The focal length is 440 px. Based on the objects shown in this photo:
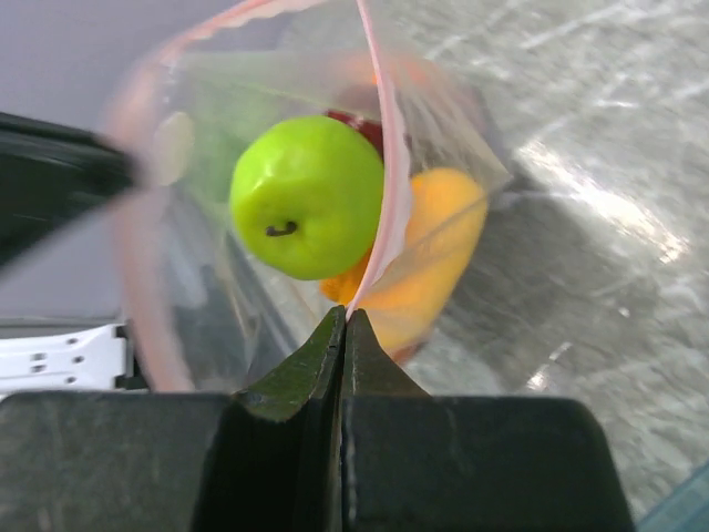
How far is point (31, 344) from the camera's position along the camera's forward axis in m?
0.380

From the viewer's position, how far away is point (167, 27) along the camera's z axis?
20.21 inches

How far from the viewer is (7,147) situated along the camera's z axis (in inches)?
4.48

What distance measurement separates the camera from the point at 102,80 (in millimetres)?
513

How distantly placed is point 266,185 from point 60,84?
1.532ft

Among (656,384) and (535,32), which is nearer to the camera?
(656,384)

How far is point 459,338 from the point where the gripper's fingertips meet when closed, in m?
0.242

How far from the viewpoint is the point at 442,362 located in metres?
0.377

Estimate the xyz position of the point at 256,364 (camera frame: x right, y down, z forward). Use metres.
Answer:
(-0.125, 0.117, 0.508)

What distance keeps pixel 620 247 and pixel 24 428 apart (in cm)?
34.1

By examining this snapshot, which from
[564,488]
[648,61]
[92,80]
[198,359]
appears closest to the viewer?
[564,488]

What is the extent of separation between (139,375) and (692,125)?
48.6cm

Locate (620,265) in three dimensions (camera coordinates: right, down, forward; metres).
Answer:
(0.180, 0.001, 0.302)

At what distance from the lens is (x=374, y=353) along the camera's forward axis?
3.97 inches

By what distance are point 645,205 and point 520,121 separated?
0.118 meters

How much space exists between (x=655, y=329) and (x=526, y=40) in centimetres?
25.0

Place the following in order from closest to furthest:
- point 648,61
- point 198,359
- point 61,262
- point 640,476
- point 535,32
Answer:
point 640,476
point 648,61
point 535,32
point 198,359
point 61,262

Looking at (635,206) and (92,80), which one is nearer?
(635,206)

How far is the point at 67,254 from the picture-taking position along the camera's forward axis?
64.5cm

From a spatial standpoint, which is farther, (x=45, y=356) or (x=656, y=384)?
(x=45, y=356)

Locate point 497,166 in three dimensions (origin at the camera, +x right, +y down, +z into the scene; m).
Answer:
(0.113, -0.081, 0.363)

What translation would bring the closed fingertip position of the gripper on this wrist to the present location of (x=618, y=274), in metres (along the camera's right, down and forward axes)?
(0.184, -0.011, 0.153)

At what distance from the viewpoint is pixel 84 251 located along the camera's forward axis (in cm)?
66.0

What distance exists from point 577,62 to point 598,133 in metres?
0.062

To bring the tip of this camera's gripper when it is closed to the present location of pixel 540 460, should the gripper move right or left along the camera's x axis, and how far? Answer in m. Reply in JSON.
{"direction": "right", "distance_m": 0.018}

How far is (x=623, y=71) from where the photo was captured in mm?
315

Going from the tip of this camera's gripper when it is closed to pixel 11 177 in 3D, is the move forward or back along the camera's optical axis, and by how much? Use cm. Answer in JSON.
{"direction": "back", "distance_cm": 3.2}
